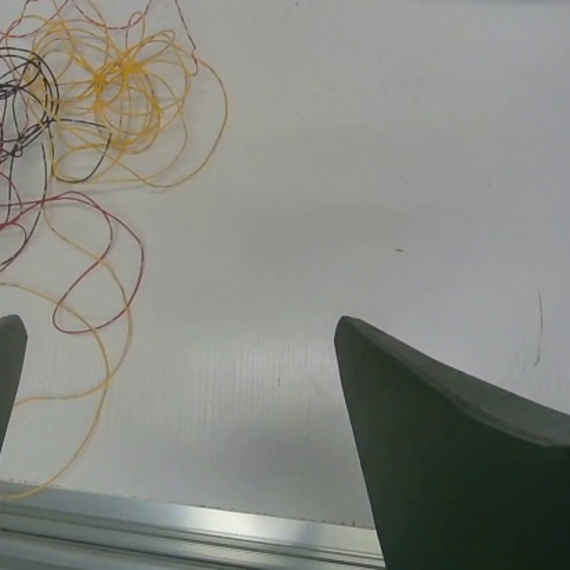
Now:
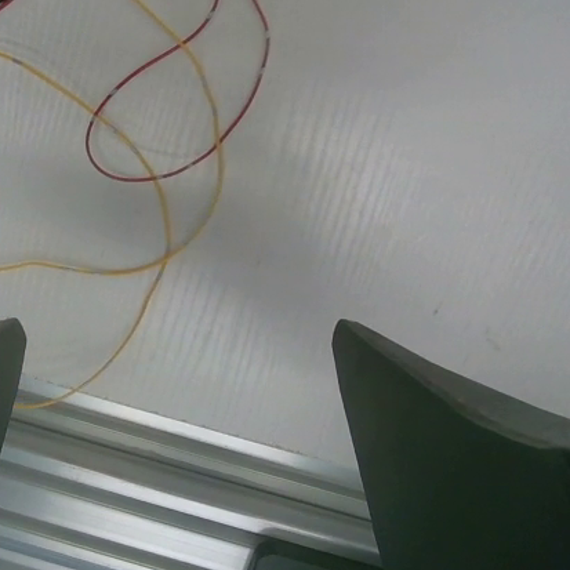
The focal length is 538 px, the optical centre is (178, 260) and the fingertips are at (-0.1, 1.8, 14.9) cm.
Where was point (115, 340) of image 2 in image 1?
[82, 442]
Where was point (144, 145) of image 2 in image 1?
[86, 316]
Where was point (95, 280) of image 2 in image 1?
[67, 402]
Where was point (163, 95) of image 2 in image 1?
[93, 287]
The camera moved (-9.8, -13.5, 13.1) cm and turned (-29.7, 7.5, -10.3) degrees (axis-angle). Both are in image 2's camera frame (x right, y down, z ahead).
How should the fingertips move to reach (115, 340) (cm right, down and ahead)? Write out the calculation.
Match in image 1: (82, 442)
Lens distortion: small
Without the rotation = (82, 442) rotated by (29.7, -7.5, 10.3) degrees = (4, 131)
Parallax in y = 131 - 340 = -209 px
Pixels from centre = 131 - 260 = -129 px
Depth = (focal length · move down - pixels from centre · move ahead) / parallax = (538 · (-13.5) - (-129) · 13.1) / (-209) = (-7263 - (-1689.9)) / (-209) = -5573.1 / (-209) = 26.7 cm
Right of the camera = (x - centre x) · depth / focal length = (115 - 178) · 26.7 / 538 = -3.1 cm
Down from the camera = (y - centre y) · depth / focal length = (340 - 260) · 26.7 / 538 = 4.0 cm
Offset = (right, down, depth) - fingertips = (-3.1, 4.0, 26.7) - (-0.1, 1.8, 14.9) = (-3.0, 2.2, 11.8) cm
Between the fingers? no
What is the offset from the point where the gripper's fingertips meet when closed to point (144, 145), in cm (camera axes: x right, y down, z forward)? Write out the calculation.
Match in image 1: (86, 316)
Lens distortion: small
Without the rotation = (86, 316) rotated by (29.7, -7.5, 10.3) degrees = (15, -7)
Parallax in y = -7 - 145 = -152 px
Pixels from centre = -7 - 260 = -267 px
Depth = (focal length · move down - pixels from centre · move ahead) / parallax = (538 · (-13.5) - (-267) · 13.1) / (-152) = (-7263 - (-3497.7)) / (-152) = -3765.3 / (-152) = 24.8 cm
Right of the camera = (x - centre x) · depth / focal length = (144 - 178) · 24.8 / 538 = -1.6 cm
Down from the camera = (y - centre y) · depth / focal length = (145 - 260) · 24.8 / 538 = -5.3 cm
Offset = (right, down, depth) - fingertips = (-1.6, -5.3, 24.8) - (-0.1, 1.8, 14.9) = (-1.5, -7.1, 9.9) cm
Between the fingers? no
